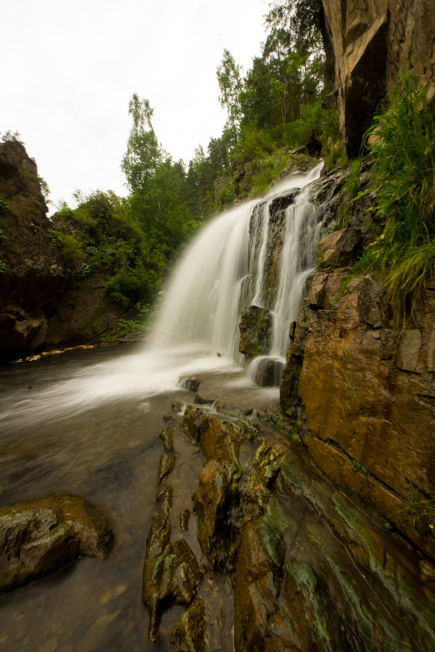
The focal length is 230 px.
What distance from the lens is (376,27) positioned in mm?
3242

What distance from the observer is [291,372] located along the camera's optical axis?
10.4ft

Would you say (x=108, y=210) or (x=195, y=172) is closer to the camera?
(x=108, y=210)

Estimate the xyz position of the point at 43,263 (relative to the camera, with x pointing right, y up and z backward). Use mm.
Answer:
(-7596, 2733, -9859)

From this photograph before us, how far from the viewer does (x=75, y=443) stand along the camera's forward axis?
3773 millimetres

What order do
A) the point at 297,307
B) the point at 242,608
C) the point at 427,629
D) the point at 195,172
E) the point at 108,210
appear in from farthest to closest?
the point at 195,172
the point at 108,210
the point at 297,307
the point at 242,608
the point at 427,629

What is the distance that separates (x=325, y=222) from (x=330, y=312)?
8.84ft

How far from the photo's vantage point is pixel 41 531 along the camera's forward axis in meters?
2.00

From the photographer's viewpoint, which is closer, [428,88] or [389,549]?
[389,549]

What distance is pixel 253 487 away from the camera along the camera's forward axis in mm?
2234

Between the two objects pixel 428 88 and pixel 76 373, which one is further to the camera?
pixel 76 373

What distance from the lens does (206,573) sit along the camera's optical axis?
71.1 inches

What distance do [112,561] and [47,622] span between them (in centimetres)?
48

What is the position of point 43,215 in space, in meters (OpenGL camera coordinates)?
(-8.05, 5.11, -10.45)

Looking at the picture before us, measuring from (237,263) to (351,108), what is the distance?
5.86m

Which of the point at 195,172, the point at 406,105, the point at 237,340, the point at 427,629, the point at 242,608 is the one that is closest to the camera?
the point at 427,629

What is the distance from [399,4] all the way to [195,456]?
6174 mm

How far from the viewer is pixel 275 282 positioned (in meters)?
5.99

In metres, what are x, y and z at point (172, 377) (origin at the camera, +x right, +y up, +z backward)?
(-1.31, -1.50, -6.61)

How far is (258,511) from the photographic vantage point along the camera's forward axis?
2.02m

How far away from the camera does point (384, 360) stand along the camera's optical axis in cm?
191

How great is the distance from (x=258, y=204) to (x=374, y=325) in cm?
803

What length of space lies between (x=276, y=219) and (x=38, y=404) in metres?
8.02
